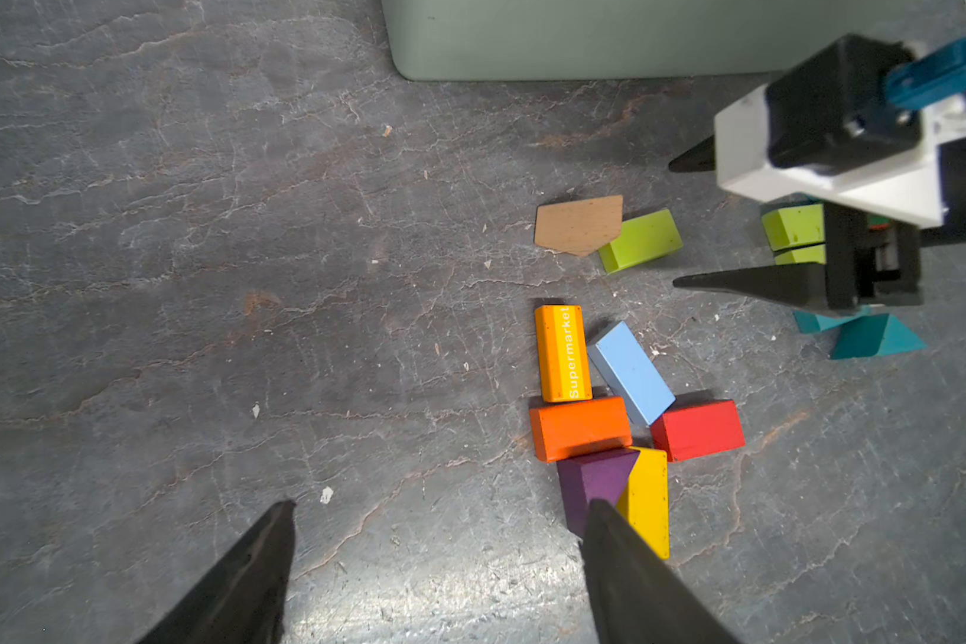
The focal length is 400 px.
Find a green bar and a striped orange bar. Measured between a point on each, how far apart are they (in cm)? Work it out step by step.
Green bar: at (650, 237), depth: about 28.6 cm
Striped orange bar: at (563, 363), depth: about 25.3 cm
Offset in the image plane: about 10.9 cm
Depth offset = 28.6 - 25.3 = 3.3 cm
Straight-line distance = sqrt(offset in the image plane^2 + depth offset^2) = sqrt(10.9^2 + 3.3^2) = 11.4 cm
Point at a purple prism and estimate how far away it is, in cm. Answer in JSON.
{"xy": [591, 475], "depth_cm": 22.8}
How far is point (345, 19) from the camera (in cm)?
28.9
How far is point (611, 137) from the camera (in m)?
0.319
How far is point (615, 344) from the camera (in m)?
0.264
